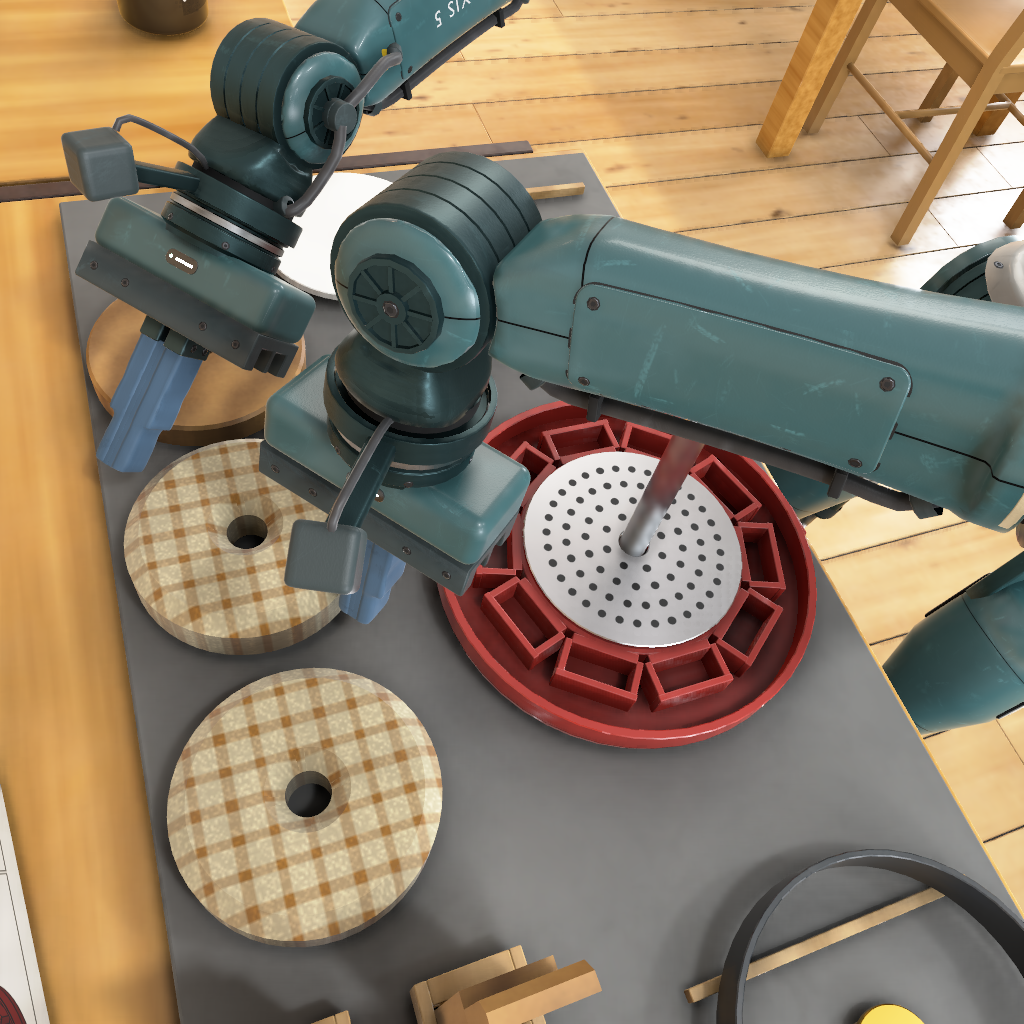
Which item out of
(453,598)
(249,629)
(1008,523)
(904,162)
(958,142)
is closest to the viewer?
(1008,523)

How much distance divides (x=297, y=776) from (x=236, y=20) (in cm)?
70.9

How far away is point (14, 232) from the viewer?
0.645m

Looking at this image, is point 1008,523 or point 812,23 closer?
point 1008,523

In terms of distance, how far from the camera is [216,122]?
1.523 ft

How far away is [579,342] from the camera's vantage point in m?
0.287

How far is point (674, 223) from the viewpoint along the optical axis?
85.53 inches

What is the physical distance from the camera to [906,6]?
6.863 ft

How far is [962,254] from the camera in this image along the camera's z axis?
2.719ft

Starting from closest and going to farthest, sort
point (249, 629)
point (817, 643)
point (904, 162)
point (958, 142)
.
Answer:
point (249, 629)
point (817, 643)
point (958, 142)
point (904, 162)

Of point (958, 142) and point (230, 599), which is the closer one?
point (230, 599)

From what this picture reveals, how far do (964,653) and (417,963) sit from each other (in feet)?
1.982

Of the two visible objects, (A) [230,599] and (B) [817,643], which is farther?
(B) [817,643]

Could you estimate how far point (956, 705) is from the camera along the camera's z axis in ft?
2.722

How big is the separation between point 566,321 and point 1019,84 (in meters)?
2.205

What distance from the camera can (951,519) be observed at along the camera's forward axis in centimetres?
181.3

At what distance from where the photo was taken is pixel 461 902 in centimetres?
44.3

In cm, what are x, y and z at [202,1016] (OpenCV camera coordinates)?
(-13.8, 22.5, 40.2)

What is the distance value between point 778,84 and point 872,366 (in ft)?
8.813

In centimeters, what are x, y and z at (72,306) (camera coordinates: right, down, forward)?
(-30.2, -14.1, 61.7)

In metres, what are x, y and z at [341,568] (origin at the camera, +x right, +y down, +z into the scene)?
(-0.058, 0.019, 0.308)

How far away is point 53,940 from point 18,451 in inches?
11.25

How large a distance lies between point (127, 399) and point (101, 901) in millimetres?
253
